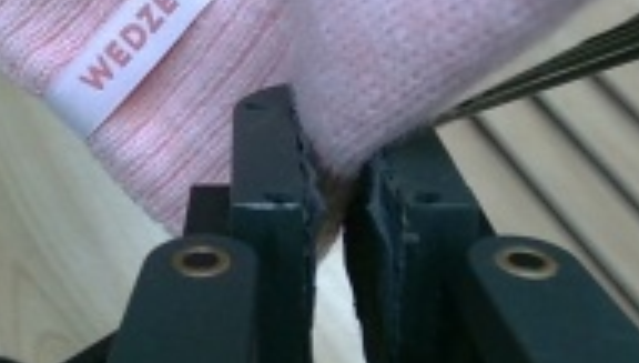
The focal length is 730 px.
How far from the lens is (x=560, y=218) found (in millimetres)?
299

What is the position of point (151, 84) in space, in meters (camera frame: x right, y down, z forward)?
(-0.032, -0.019, 0.136)

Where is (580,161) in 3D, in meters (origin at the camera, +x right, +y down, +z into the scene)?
(0.108, -0.009, 0.313)

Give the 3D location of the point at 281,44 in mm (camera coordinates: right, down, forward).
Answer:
(-6, -22, 117)

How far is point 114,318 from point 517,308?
0.23 metres

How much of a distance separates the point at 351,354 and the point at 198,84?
162mm

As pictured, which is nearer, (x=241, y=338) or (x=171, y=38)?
(x=241, y=338)

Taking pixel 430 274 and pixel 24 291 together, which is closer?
pixel 430 274

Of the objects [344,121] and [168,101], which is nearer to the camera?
[344,121]

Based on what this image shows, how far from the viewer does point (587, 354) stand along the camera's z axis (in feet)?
0.20

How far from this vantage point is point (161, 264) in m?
0.07

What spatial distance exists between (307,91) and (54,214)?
0.22m

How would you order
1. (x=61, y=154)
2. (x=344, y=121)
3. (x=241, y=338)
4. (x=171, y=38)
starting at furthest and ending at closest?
(x=61, y=154), (x=171, y=38), (x=344, y=121), (x=241, y=338)

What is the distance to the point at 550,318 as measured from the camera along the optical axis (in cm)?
6.5

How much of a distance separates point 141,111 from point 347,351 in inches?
6.11

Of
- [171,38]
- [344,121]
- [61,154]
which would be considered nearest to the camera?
[344,121]

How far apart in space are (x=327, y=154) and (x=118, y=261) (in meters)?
0.20

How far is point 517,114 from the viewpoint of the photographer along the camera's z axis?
12.65 inches

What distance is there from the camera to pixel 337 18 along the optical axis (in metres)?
0.09

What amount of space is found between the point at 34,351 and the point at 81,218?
0.05 meters

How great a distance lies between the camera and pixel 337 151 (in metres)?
0.10

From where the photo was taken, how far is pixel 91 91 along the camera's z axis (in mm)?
139

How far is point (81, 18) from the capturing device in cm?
13.6
